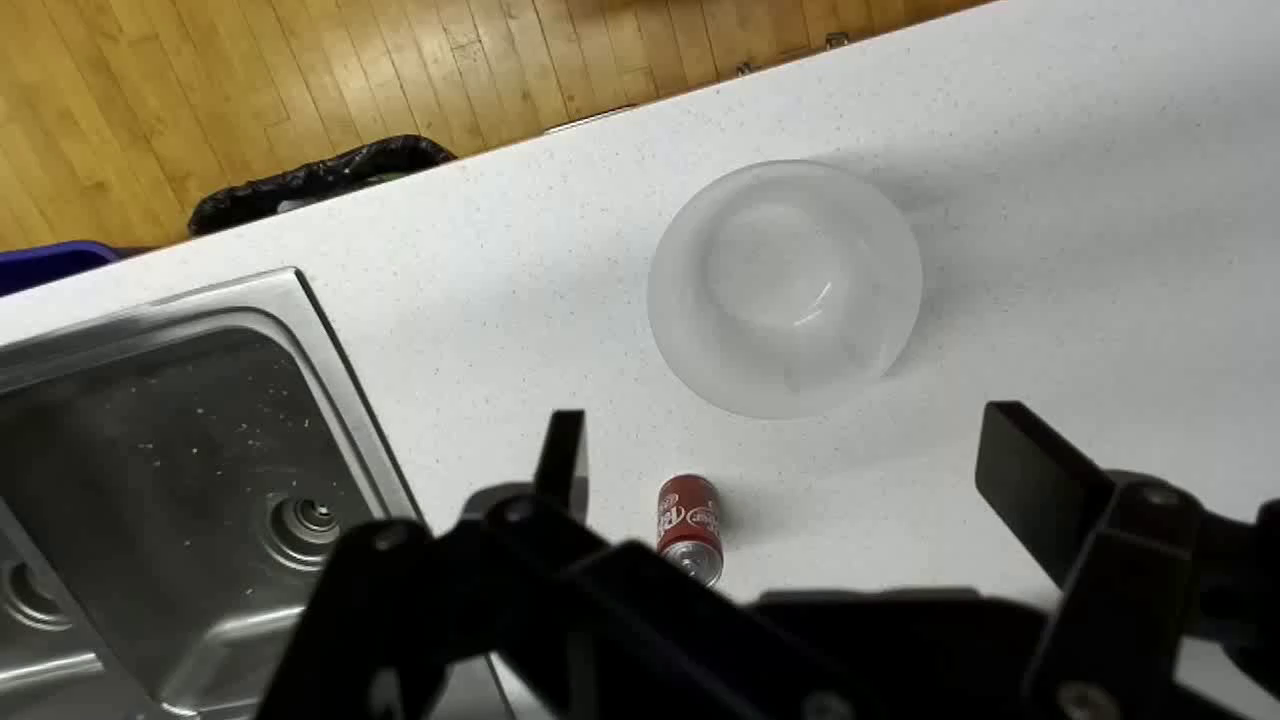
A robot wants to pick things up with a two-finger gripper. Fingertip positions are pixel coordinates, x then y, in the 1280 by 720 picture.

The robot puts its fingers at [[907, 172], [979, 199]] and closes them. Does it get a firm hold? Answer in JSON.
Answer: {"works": false, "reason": "misses"}

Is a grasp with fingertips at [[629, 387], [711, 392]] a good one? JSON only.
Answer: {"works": false, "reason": "finger_hits_object"}

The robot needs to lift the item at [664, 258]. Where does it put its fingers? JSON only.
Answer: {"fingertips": [[624, 288], [711, 286]]}

